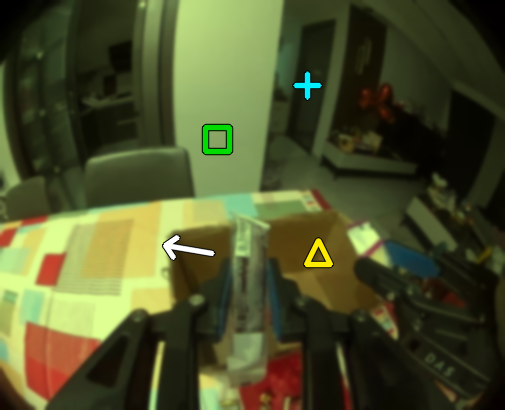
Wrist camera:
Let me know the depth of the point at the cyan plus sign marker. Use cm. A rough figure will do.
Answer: 248
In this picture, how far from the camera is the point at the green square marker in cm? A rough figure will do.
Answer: 118
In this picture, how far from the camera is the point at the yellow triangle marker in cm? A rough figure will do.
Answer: 32
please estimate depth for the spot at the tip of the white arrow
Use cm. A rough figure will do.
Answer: 37
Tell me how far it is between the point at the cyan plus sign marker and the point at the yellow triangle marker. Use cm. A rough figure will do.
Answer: 310
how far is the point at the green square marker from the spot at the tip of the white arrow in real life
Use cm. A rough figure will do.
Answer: 97
